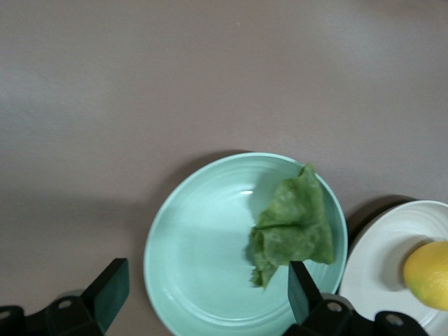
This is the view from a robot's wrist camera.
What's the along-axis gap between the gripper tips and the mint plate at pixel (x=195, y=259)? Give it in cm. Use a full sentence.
The along-axis distance from the fingertips to the mint plate at pixel (x=195, y=259) works out to 8.9 centimetres.
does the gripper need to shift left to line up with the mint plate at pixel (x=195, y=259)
Yes.
